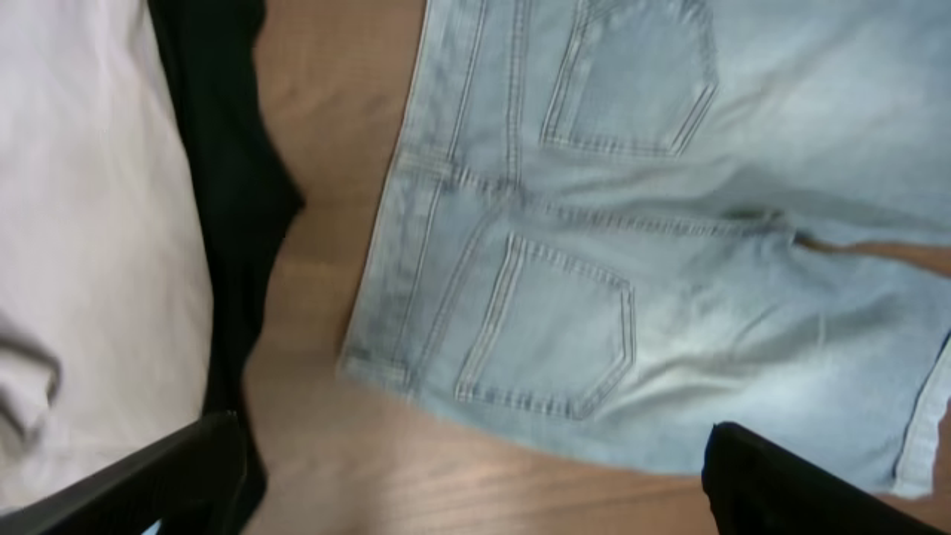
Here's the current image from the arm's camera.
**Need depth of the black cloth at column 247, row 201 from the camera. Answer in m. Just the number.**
0.325

